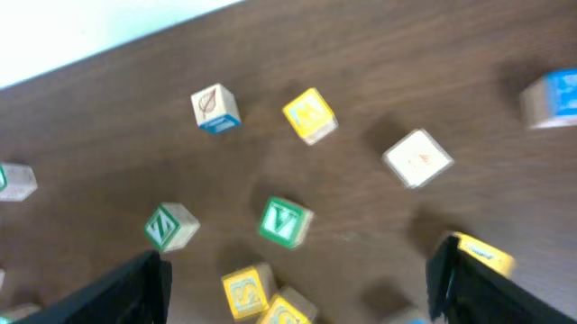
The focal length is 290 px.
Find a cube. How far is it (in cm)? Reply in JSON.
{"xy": [217, 115], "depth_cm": 25.0}
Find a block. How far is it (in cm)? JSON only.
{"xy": [307, 112], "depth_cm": 22.8}
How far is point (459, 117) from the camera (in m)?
0.23
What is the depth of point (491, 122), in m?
0.22
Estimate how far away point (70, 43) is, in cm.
33.0
